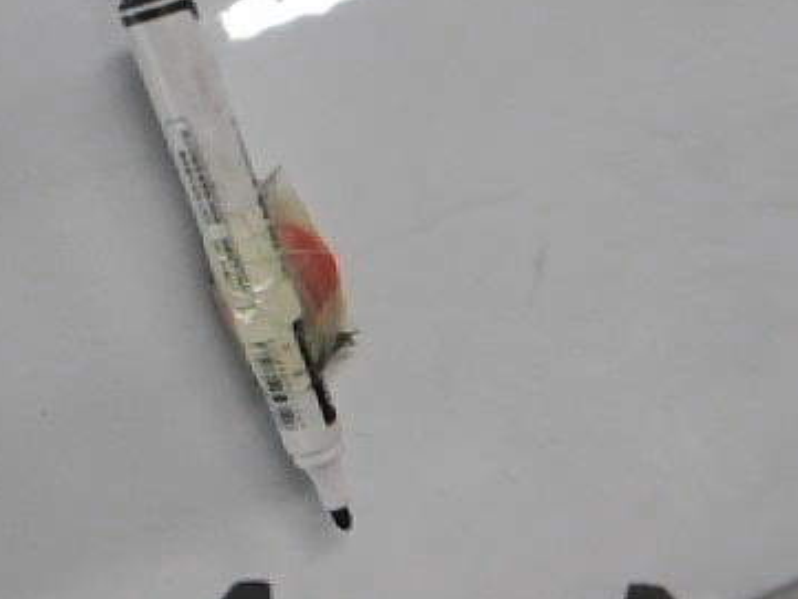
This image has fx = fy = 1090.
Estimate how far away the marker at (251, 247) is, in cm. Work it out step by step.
Real size ≈ 1.6 cm
Endpoints: (210, 262), (277, 239)
Apparent size = √((277 − 210)² + (262 − 239)²) = 71 px
Depth = focal length × real size / apparent size = 1090 × 1.6 / 71 = 24.6 cm
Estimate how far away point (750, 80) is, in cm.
28.8
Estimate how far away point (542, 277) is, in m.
0.289
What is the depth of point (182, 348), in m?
0.270
